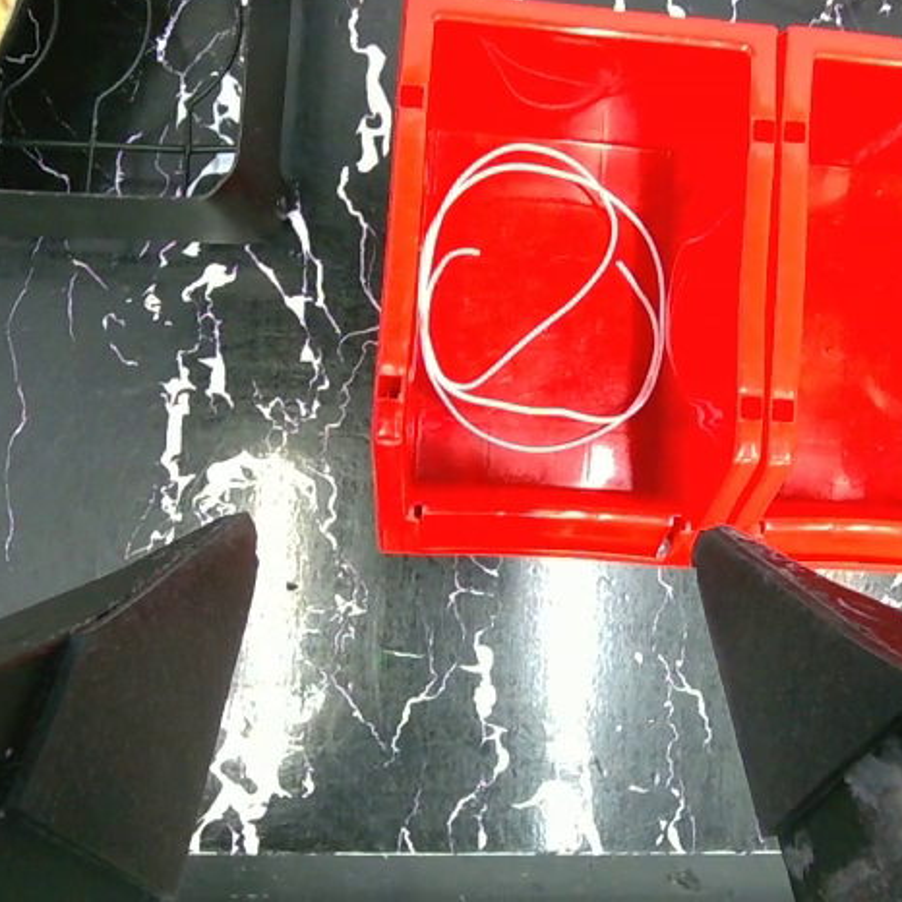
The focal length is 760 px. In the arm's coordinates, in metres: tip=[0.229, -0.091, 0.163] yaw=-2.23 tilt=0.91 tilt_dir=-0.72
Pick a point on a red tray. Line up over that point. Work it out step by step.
Red tray: at (662, 103)
Going straight down, the gripper lands at: (456, 513)
Gap right in the image: about 0.072 m
Gap up in the image: about 0.148 m
Image right, in the arm's axes = (cos(yaw), sin(yaw)) = (cos(-2.23), sin(-2.23)) = (-0.612, -0.790)
Image up, in the arm's axes = (-sin(yaw), cos(yaw)) = (0.790, -0.612)
Move = gap right * image right + gap up * image up = 0.072 * (-0.612, -0.790) + 0.148 * (0.790, -0.612) = (0.073, -0.147) m
New position = tip + move = (0.229, -0.091) + (0.073, -0.147) = (0.302, -0.238) m
Distance to move = sqrt(0.073^2 + (-0.147)^2) = 0.164 m
Lined up to begin with (within 0.02 m)? 0.164 >= 0.02, so no
